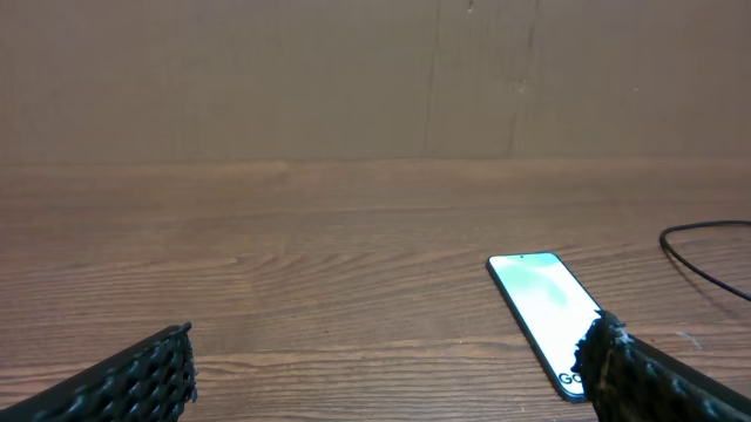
How much further along its pointing direction must the tool tip go to reach the level of the phone at pixel column 554, row 306?
Answer: 19.0 cm.
Tell me the sideways offset of the phone at pixel column 554, row 306 relative to the end effector.
Answer: Right 15.5 cm.
